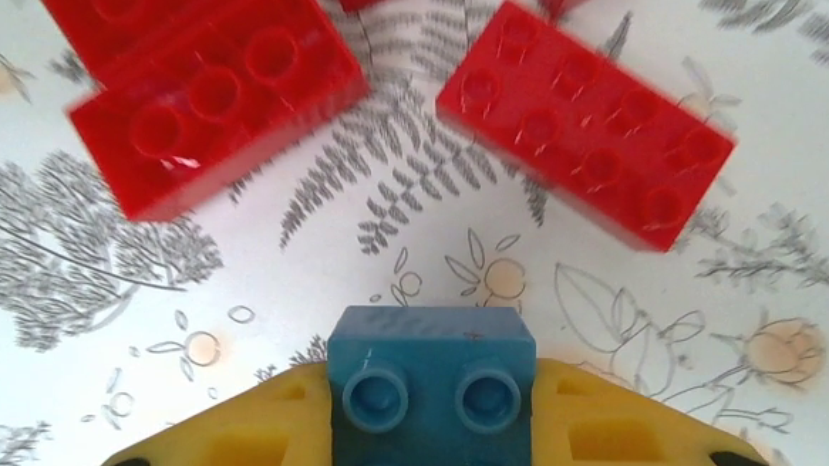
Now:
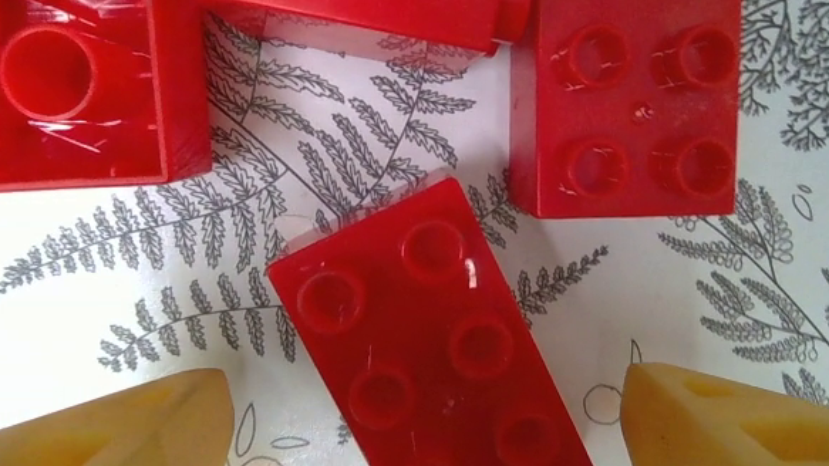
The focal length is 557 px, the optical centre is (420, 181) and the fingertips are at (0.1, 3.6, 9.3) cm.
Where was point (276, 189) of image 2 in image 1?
[412, 88]
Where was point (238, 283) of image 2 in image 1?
[420, 156]
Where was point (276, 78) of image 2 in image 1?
[378, 27]
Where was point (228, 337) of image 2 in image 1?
[432, 194]
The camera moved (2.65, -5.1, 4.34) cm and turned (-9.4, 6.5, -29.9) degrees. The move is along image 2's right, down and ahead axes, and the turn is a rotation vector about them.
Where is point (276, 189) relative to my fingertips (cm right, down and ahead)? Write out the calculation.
In image 1: (412, 88)
Lens distortion: small
With the camera's turn undone = (412, 88) rotated by (9.4, -6.5, 29.9) degrees = (423, -13)
Parallax in y = -13 - 189 = -202 px
Pixels from centre = -13 - 181 = -194 px
Depth = (focal length · move down - pixels from centre · move ahead) / parallax = (557 · (-5.1) - (-194) · 4.34) / (-202) = (-2840.7 - (-841.96)) / (-202) = -1998.74 / (-202) = 9.9 cm
Right of the camera = (x - centre x) · depth / focal length = (276 - 420) · 9.9 / 557 = -2.6 cm
Down from the camera = (y - centre y) · depth / focal length = (189 - 181) · 9.9 / 557 = 0.1 cm
From the fingertips = (right, down, depth) - fingertips = (-2.6, 0.1, 9.9) - (0.1, 3.6, 9.3) = (-2.7, -3.5, 0.6) cm
Would the fingertips close on that exact spot? no
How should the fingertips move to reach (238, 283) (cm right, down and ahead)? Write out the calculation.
In image 1: (420, 156)
Lens distortion: small
With the camera's turn undone = (420, 156) rotated by (9.4, -6.5, 29.9) degrees = (395, 54)
Parallax in y = 54 - 283 = -229 px
Pixels from centre = 54 - 181 = -127 px
Depth = (focal length · move down - pixels from centre · move ahead) / parallax = (557 · (-5.1) - (-127) · 4.34) / (-229) = (-2840.7 - (-551.18)) / (-229) = -2289.52 / (-229) = 10.0 cm
Right of the camera = (x - centre x) · depth / focal length = (238 - 420) · 10.0 / 557 = -3.3 cm
Down from the camera = (y - centre y) · depth / focal length = (283 - 181) · 10.0 / 557 = 1.8 cm
From the fingertips = (right, down, depth) - fingertips = (-3.3, 1.8, 10.0) - (0.1, 3.6, 9.3) = (-3.4, -1.8, 0.7) cm
Would the fingertips close on that exact spot? maybe
